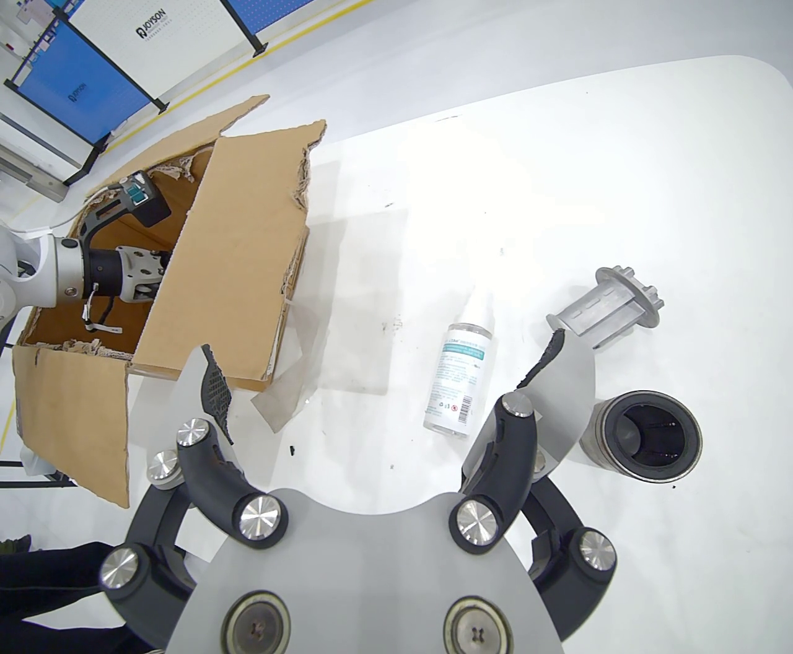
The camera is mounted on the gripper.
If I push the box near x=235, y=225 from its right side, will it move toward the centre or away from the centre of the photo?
Away from the centre.
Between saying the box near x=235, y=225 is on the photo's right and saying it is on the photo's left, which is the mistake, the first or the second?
The first.
